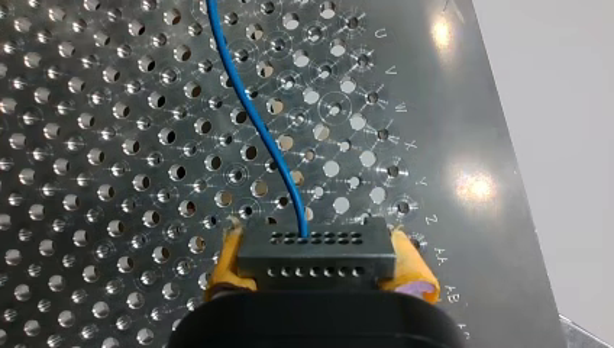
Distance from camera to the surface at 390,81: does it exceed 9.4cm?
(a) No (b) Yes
b
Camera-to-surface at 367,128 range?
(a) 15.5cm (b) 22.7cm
b
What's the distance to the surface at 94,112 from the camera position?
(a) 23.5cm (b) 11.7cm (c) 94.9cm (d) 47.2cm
a
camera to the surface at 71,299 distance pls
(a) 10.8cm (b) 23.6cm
b
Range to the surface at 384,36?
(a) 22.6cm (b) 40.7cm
a
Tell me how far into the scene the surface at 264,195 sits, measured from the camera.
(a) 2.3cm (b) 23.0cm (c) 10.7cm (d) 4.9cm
b
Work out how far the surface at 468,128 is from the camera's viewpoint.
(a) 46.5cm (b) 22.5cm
b
